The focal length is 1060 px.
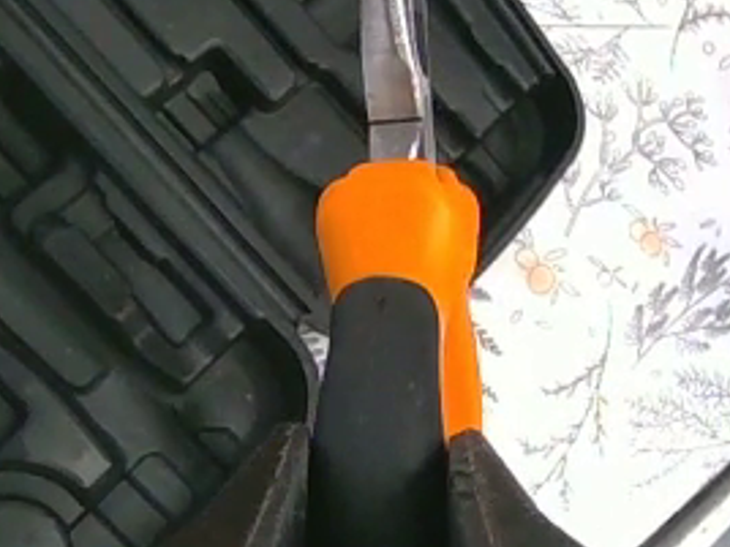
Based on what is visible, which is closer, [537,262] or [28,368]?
[28,368]

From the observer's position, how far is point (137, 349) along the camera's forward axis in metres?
0.326

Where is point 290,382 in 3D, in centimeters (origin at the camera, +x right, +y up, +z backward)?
(-2.3, -3.5, -33.5)

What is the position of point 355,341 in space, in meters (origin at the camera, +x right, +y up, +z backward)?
(-0.001, -0.009, -0.140)

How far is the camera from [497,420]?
0.391 metres

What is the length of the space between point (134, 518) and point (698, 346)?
9.49 inches

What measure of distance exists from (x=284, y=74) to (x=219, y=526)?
27.1 centimetres

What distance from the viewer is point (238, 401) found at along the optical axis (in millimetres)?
346

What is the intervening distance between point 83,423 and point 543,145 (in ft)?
0.657

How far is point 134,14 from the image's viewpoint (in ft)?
1.130

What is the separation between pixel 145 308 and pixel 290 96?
9.1 centimetres

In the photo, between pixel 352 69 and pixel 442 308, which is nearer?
pixel 442 308

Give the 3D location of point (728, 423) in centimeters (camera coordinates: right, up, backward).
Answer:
(15.1, -6.2, -43.3)

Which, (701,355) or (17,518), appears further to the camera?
(701,355)

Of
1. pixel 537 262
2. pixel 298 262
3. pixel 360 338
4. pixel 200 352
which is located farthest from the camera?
pixel 537 262

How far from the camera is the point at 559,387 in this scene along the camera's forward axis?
404 mm

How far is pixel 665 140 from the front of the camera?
453 mm

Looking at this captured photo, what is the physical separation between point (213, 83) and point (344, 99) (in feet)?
0.147

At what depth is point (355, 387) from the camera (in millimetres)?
135

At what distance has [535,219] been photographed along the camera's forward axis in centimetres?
41.7

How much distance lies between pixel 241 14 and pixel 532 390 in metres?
0.173

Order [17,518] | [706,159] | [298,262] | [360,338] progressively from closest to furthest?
1. [360,338]
2. [17,518]
3. [298,262]
4. [706,159]

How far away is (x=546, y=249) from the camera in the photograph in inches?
16.38
